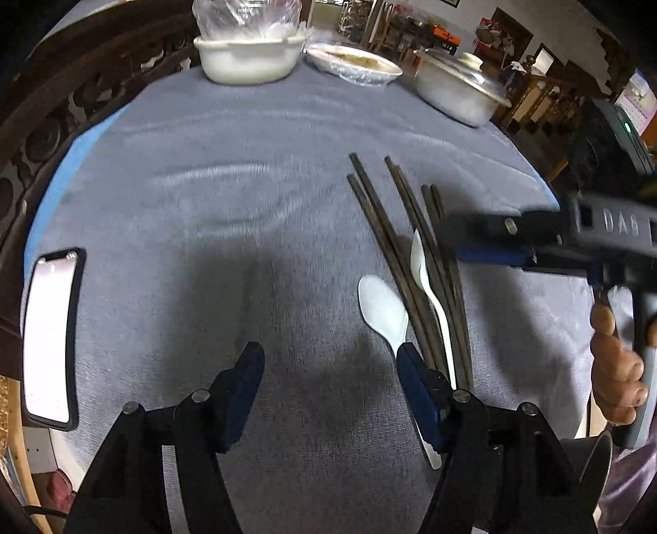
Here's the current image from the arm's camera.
The range from the camera to the spot at (127, 273) is 0.139 m.
The spot at (318, 332) is at a depth of 0.153 m.
For the spot at (408, 276) versus the spot at (118, 339), closer to the camera is the spot at (118, 339).
The spot at (219, 224) appears at a camera distance of 0.170 m.
Of the spot at (210, 197) and the spot at (198, 306), the one sitting further away is the spot at (210, 197).
The distance of the spot at (318, 332) from the spot at (210, 197) is about 0.134 m.
